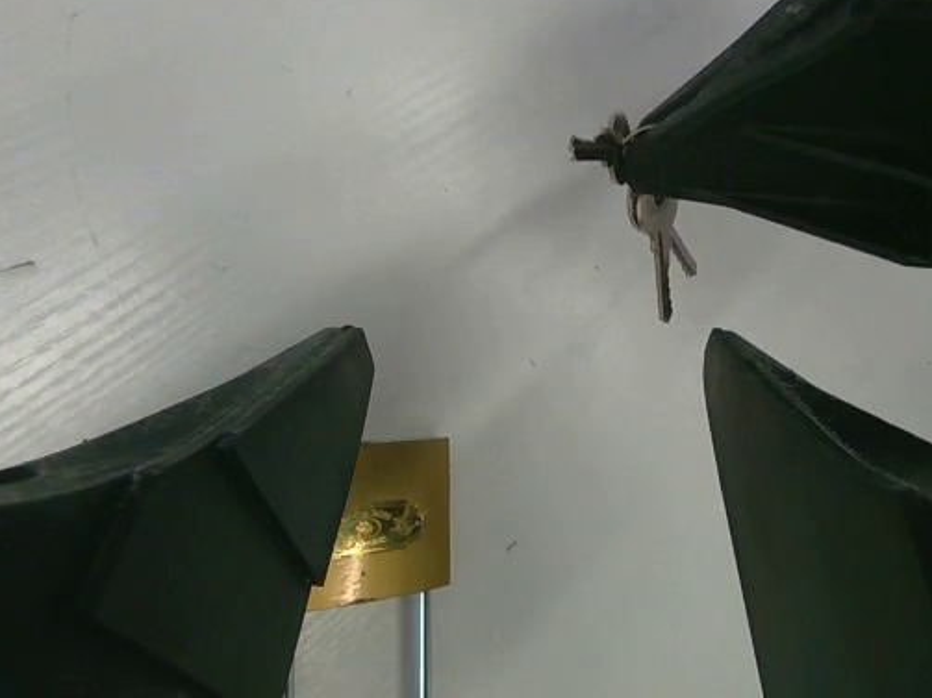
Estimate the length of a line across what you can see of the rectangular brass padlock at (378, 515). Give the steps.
Physical size ≈ 4.4 cm
Edges: (378, 443), (378, 598)
Size in the image = 598 − 443 = 155 px
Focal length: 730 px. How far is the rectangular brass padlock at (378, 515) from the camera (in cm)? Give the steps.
Depth = focal length × physical size ÷ size in the image = 730 × 4.4 ÷ 155 = 20.7 cm
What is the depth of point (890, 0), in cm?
13.2
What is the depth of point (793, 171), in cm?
17.2
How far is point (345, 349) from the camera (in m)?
0.13
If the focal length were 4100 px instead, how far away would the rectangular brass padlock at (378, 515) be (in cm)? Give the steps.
Depth = focal length × physical size ÷ size in the image = 4100 × 4.4 ÷ 155 = 116.4 cm
